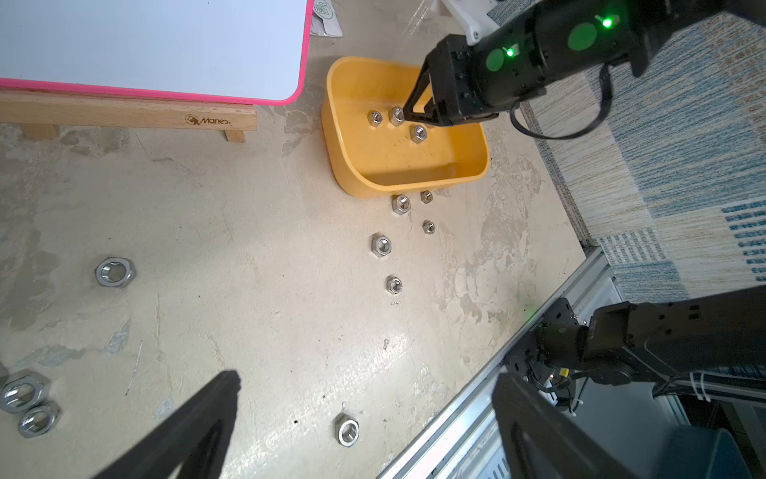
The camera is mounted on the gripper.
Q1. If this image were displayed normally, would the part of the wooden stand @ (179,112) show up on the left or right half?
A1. left

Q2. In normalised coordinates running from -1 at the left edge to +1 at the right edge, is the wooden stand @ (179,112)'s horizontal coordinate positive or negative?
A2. negative

